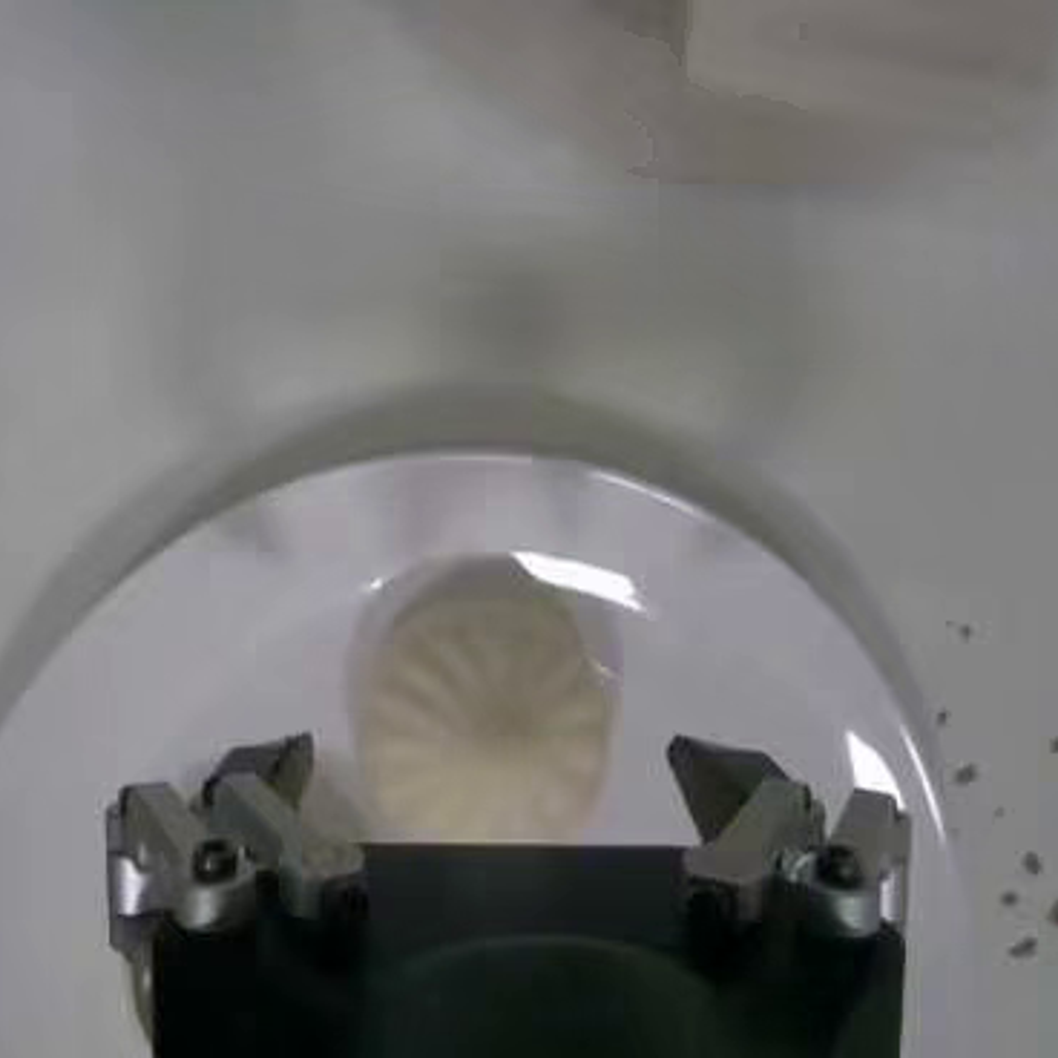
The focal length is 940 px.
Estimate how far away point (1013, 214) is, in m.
0.333
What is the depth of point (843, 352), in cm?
32.4
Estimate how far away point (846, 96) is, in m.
0.327
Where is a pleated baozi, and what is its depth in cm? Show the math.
Position in the image: (484, 700)
Endpoints: (357, 713), (613, 713)
Size in pixels = 613 - 357 = 256 px
Real size ≈ 8.1 cm
Depth = focal length * real size / size in pixels = 940 * 8.1 / 256 = 29.7 cm
